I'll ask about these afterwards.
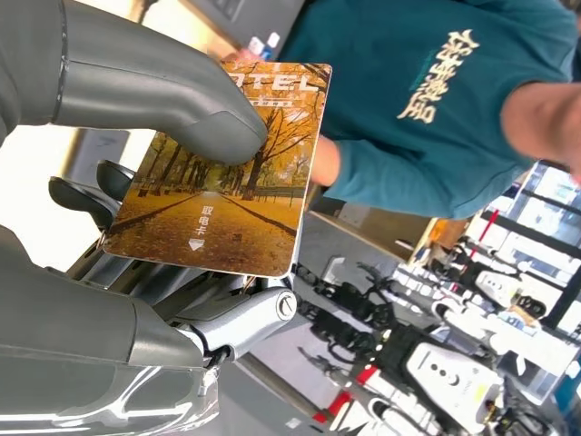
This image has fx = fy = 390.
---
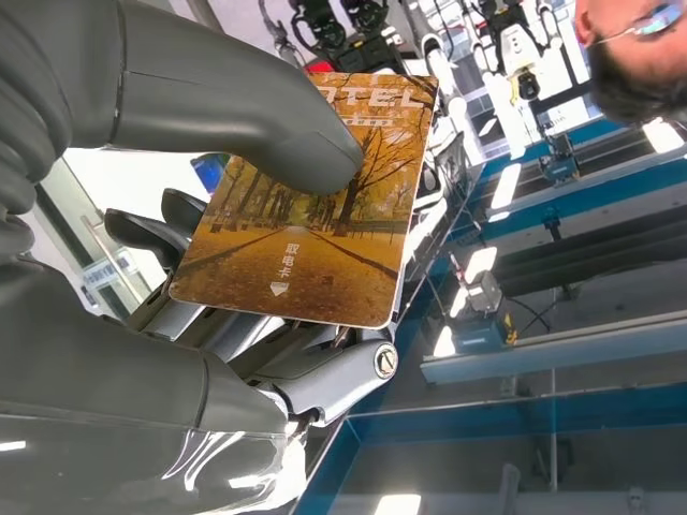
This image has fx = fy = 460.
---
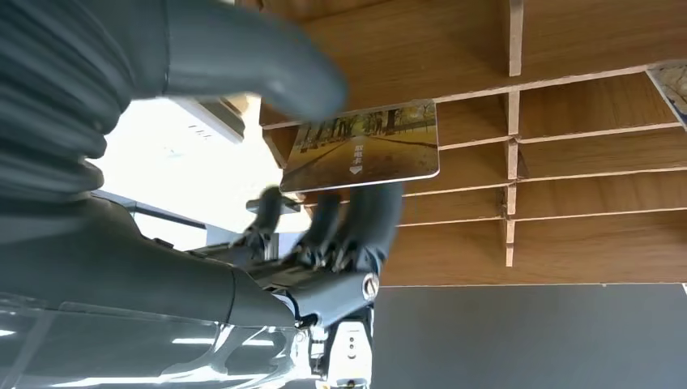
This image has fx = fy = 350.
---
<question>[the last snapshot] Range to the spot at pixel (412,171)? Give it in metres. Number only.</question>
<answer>0.1</answer>
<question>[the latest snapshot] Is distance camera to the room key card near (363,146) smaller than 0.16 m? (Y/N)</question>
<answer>Y.</answer>
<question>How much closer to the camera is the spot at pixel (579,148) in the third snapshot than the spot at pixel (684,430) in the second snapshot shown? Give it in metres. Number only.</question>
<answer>1.7</answer>
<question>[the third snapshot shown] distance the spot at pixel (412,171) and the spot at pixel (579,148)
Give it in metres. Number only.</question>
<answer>0.1</answer>
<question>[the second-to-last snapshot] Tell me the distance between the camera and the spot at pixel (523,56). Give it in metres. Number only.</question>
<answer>3.7</answer>
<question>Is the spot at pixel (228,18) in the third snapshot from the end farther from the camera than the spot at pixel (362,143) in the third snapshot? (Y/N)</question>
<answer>Y.</answer>
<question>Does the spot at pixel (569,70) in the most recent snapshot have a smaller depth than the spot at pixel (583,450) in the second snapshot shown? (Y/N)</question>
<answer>Y.</answer>
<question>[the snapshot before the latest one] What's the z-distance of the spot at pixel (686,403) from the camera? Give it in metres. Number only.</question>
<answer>1.9</answer>
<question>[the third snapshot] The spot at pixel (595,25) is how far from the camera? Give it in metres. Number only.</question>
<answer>0.1</answer>
